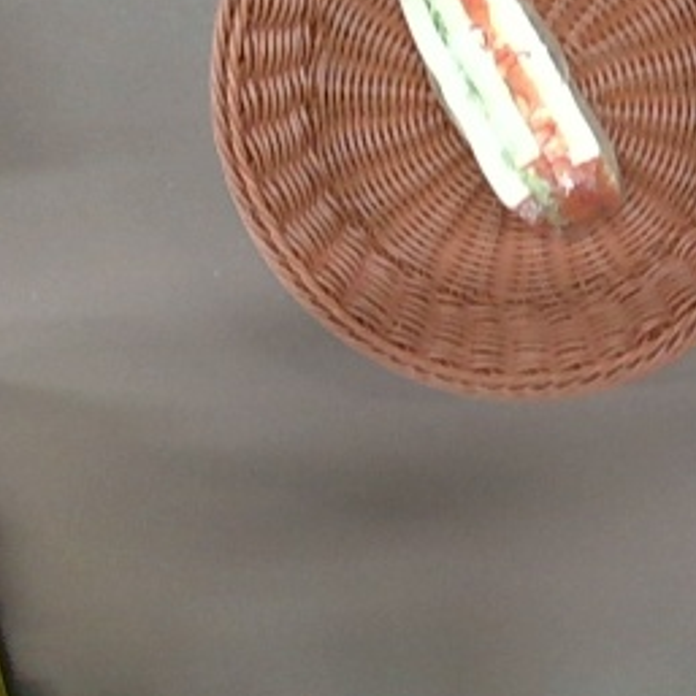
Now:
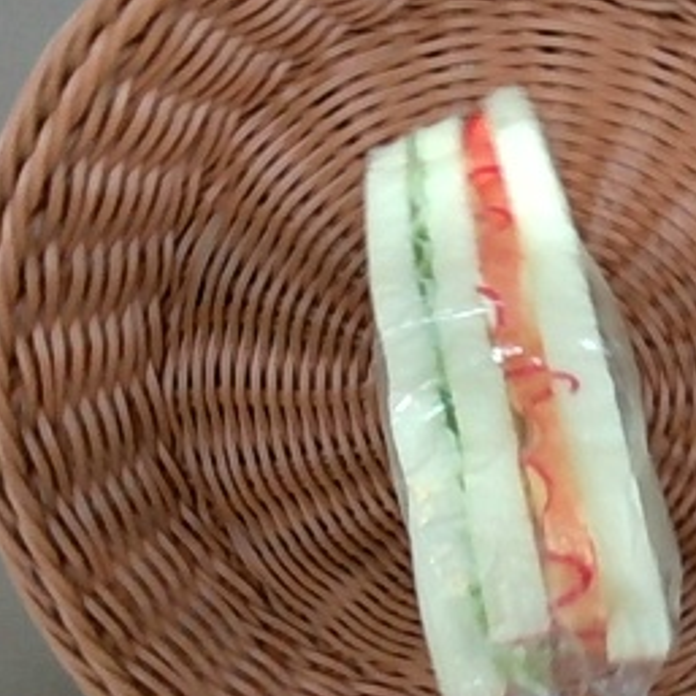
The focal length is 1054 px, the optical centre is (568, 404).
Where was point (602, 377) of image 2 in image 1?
[540, 48]
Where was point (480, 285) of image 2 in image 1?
[472, 24]
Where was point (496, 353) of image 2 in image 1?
[488, 53]
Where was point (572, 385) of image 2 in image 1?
[526, 54]
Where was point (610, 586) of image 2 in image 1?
[568, 136]
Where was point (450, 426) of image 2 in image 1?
[475, 92]
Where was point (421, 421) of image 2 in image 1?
[460, 95]
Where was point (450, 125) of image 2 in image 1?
out of view
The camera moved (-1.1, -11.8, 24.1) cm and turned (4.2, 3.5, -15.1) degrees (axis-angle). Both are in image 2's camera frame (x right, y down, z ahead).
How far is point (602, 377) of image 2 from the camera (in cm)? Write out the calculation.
In image 1: (540, 48)
Lens distortion: small
Without the rotation = (540, 48) rotated by (-4.2, -3.5, 15.1) degrees = (559, 128)
Parallax in y = 128 − 377 = -249 px
Pixels from centre = 128 − 404 = -276 px
Depth = (focal length × move down − pixels from centre × move ahead) / parallax = (1054 × (-11.8) − (-276) × 24.1) / (-249) = (-12437.2 − (-6651.6)) / (-249) = -5785.6 / (-249) = 23.2 cm
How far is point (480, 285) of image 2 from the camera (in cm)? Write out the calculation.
In image 1: (472, 24)
Lens distortion: small
Without the rotation = (472, 24) rotated by (-4.2, -3.5, 15.1) degrees = (501, 87)
Parallax in y = 87 − 285 = -198 px
Pixels from centre = 87 − 404 = -317 px
Depth = (focal length × move down − pixels from centre × move ahead) / parallax = (1054 × (-11.8) − (-317) × 24.1) / (-198) = (-12437.2 − (-7639.7)) / (-198) = -4797.5 / (-198) = 24.2 cm
